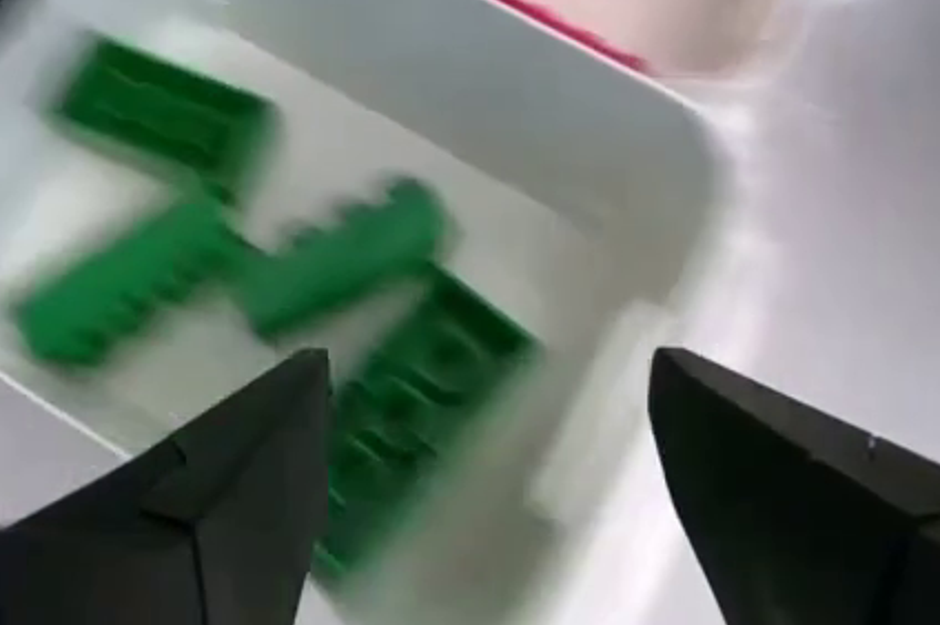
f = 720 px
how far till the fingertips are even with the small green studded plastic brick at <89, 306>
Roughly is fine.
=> approx. 3 in
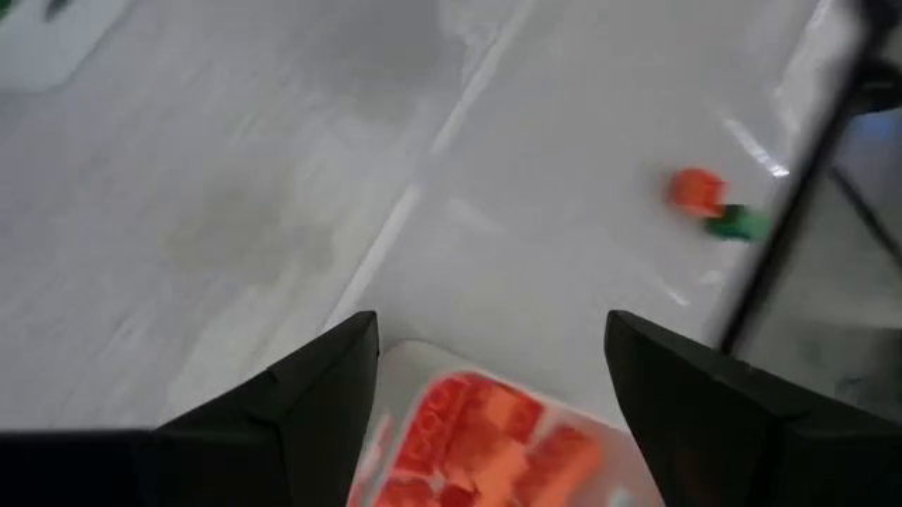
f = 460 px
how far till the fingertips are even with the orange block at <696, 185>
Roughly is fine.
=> approx. 11 in
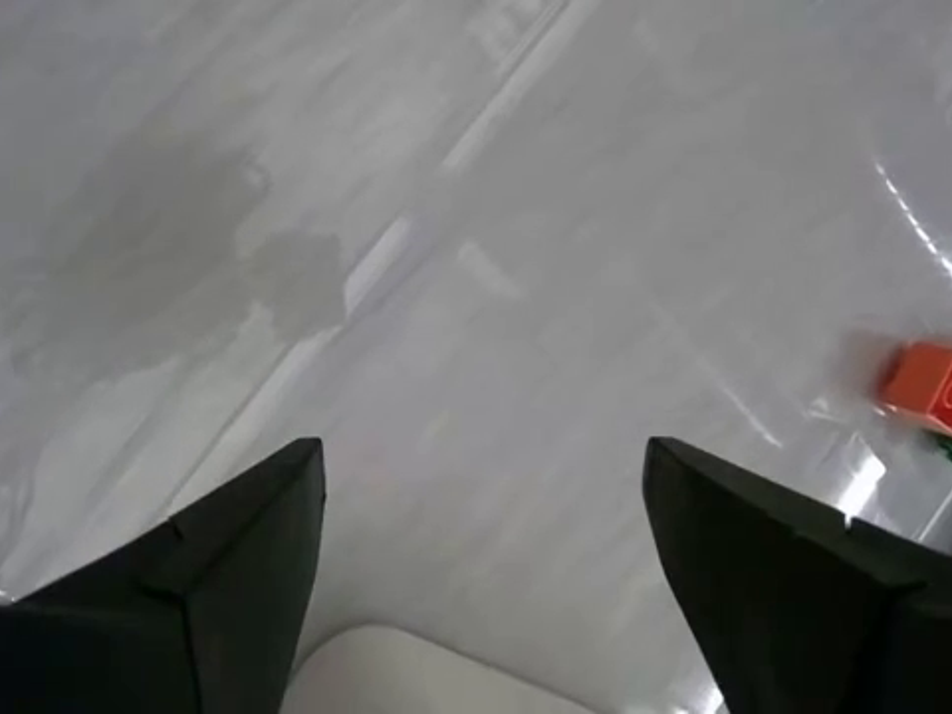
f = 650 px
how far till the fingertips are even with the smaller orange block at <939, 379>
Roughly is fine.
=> approx. 7 in
